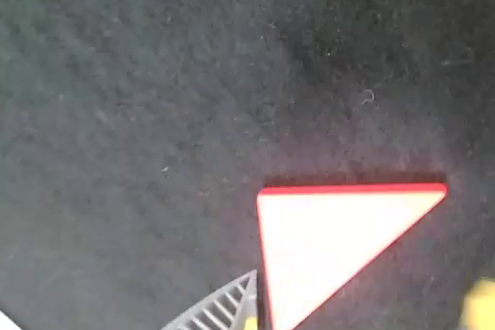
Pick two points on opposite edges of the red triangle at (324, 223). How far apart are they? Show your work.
Physical span ≈ 4.2 cm
Edges: (293, 187), (362, 267)
Span in the image = √((362 - 293)² + (267 - 187)²) = 106 px
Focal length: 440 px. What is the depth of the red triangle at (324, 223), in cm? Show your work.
Depth = focal length · physical span / span in the image = 440 · 4.2 / 106 = 17.4 cm
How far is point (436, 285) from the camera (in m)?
0.18
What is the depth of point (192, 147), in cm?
17.9
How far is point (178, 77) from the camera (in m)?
0.17
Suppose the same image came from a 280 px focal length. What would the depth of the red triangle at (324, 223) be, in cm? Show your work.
Depth = focal length · physical span / span in the image = 280 · 4.2 / 106 = 11.1 cm
